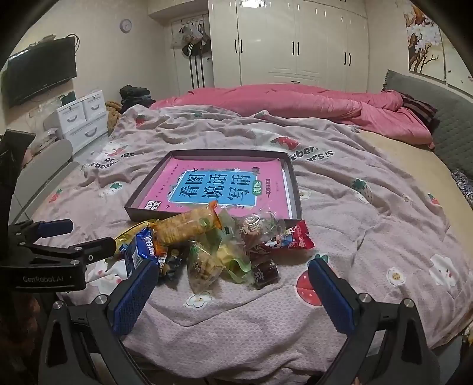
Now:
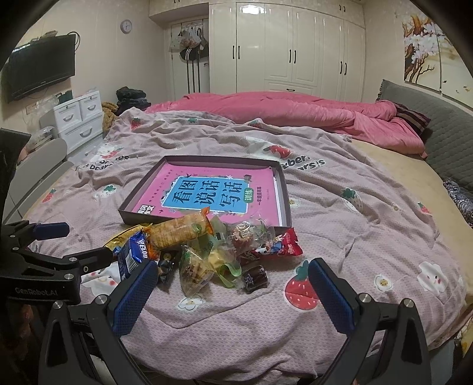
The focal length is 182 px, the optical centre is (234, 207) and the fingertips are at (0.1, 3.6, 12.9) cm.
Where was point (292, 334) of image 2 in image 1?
[304, 331]
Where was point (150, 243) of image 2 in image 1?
[156, 239]
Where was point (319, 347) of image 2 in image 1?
[331, 344]
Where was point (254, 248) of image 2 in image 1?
[264, 241]
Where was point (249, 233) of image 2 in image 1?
[259, 226]
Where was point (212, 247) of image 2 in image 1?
[220, 241]
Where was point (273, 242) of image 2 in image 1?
[284, 235]
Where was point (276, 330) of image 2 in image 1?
[287, 327]
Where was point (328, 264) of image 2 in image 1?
[340, 257]
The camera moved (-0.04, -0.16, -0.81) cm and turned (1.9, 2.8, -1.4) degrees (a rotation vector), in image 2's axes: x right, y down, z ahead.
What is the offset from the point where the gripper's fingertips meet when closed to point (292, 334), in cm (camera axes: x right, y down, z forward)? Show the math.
Same point in image 1: (304, 331)
Lens distortion: too large to triangulate
Depth by eye ≈ 15.8 cm
Right of the camera ≈ 6.5 cm
Down from the camera ≈ 14.1 cm
From the fingertips = (right, down, depth) - fingertips = (6.5, 14.1, 15.8) - (0.1, 3.6, 12.9) = (6.4, 10.5, 2.9) cm
Between the fingers? no
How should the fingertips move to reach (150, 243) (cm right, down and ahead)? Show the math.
Same point in image 1: (156, 239)
Lens distortion: small
Without the rotation = (156, 239) rotated by (-1.9, -2.8, 1.4) degrees = (144, 244)
Shift in x = 144 - 150 = -6 px, too small to triangulate
Depth by eye ≈ 23.4 cm
Right of the camera ≈ -11.9 cm
Down from the camera ≈ 5.1 cm
From the fingertips = (right, down, depth) - fingertips = (-11.9, 5.1, 23.4) - (0.1, 3.6, 12.9) = (-12.0, 1.5, 10.5) cm
Between the fingers? no
